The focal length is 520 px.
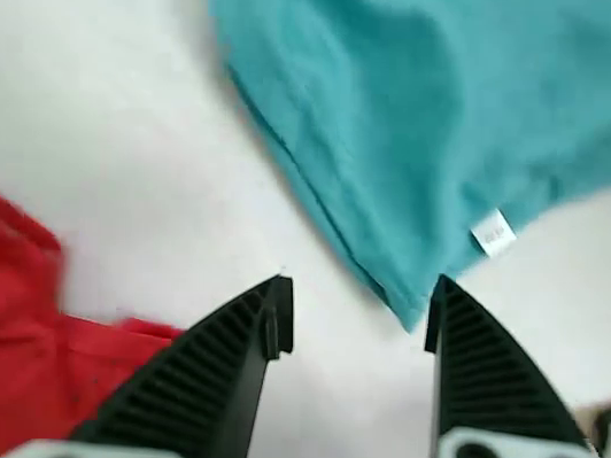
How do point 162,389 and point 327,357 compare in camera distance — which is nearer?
point 162,389

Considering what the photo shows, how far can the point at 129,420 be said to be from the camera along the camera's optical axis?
8.6 cm

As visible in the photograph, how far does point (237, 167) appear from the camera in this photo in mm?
243

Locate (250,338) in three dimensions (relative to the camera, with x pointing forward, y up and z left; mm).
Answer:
(109, -23, 11)

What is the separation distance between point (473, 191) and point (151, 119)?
151 millimetres

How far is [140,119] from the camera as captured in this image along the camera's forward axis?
243mm

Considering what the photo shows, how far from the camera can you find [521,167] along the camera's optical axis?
0.736 ft

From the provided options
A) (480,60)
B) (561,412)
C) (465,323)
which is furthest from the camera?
(480,60)

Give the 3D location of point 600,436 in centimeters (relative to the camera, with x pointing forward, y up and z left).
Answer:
(25.5, -10.2, -14.5)

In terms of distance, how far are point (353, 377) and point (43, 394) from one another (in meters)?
0.158

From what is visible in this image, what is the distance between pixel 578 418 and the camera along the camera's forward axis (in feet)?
0.834

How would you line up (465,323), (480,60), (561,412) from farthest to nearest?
(480,60)
(465,323)
(561,412)

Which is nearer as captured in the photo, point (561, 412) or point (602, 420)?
point (561, 412)

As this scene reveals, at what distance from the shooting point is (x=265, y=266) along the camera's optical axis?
0.256 m

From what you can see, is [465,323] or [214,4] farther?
[214,4]

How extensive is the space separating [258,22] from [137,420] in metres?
0.181

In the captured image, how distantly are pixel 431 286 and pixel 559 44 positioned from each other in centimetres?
11.6

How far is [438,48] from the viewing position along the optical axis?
216 mm

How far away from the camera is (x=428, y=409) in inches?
10.44

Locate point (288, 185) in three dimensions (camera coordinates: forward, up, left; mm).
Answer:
(243, 20, 8)

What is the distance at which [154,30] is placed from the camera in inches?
9.04

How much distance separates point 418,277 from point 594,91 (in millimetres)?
108

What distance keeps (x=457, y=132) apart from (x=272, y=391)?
0.161 m
